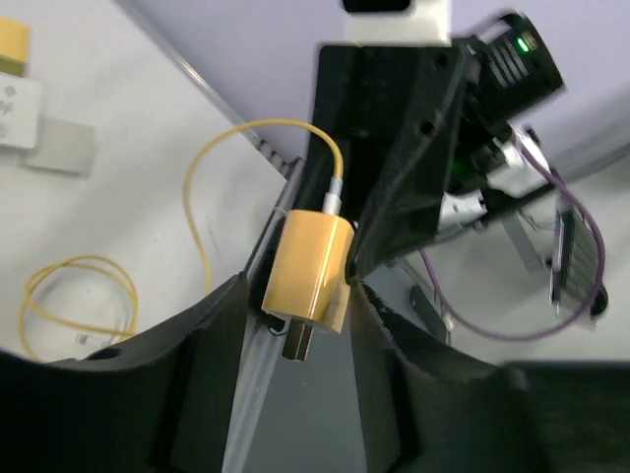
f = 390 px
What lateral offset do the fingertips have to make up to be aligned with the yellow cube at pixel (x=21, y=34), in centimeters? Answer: left 25.3 cm
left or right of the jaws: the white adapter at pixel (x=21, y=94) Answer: left
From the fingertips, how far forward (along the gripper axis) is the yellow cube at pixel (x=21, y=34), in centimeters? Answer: 26.5 cm
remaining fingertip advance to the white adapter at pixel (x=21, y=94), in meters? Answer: 0.225 m
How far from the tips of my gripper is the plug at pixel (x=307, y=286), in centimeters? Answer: 0.5 cm
